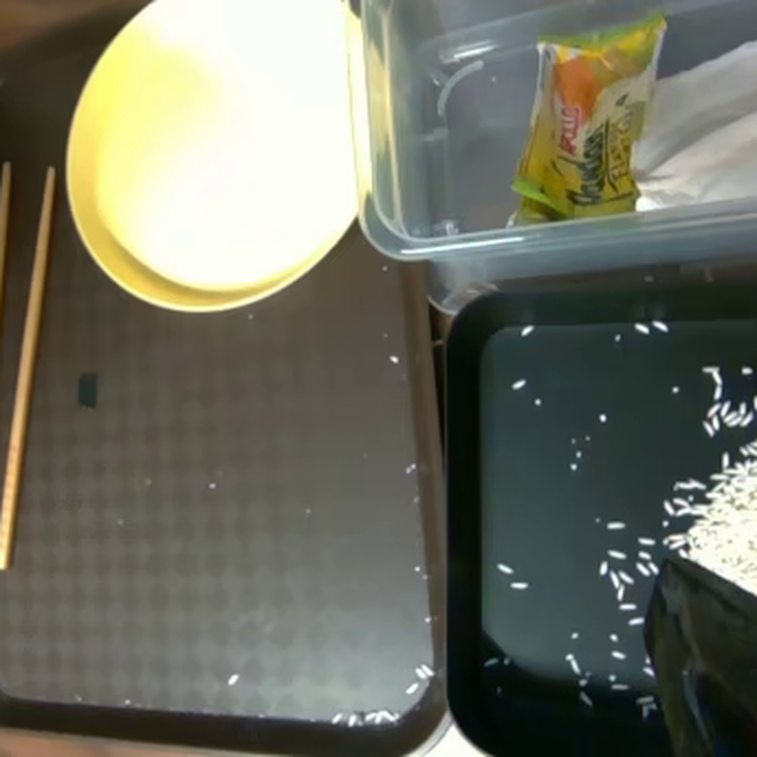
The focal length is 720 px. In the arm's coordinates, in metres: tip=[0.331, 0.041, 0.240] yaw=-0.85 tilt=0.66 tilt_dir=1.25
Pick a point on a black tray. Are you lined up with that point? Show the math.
Black tray: pixel (535, 511)
Where the gripper would land if lowered vertically: (489, 503)
Error right in the image ≈ 0.020 m
Error up in the image ≈ -0.003 m
Image right, in the arm's axes = (cos(yaw), sin(yaw)) = (cos(-0.85), sin(-0.85)) = (0.660, -0.751)
Image up, in the arm's axes = (-sin(yaw), cos(yaw)) = (0.751, 0.660)
Move = error right × image right + error up × image up = 0.020 × (0.660, -0.751) + (-0.003) × (0.751, 0.660) = (0.011, -0.017) m
Target = tip + move = (0.331, 0.041) + (0.011, -0.017) = (0.342, 0.024) m
Distance to move = √(0.011² + (-0.017)²) = 0.02025 m
Lined up (within 0.02 m)? 0.02025 ≥ 0.02, so no
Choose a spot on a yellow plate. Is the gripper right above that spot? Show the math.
Yellow plate: pixel (212, 172)
Where the gripper would land if lowered vertically: (489, 503)
Error right in the image ≈ -0.142 m
Error up in the image ≈ 0.172 m
Image right, in the arm's axes = (cos(yaw), sin(yaw)) = (cos(-0.85), sin(-0.85)) = (0.660, -0.751)
Image up, in the arm's axes = (-sin(yaw), cos(yaw)) = (0.751, 0.660)
Move = error right × image right + error up × image up = -0.142 × (0.660, -0.751) + 0.172 × (0.751, 0.660) = (0.035, 0.220) m
Target = tip + move = (0.331, 0.041) + (0.035, 0.220) = (0.366, 0.261) m
Distance to move = √(0.035² + 0.220²) = 0.223 m
Lined up (within 0.02 m)? 0.223 ≥ 0.02, so no
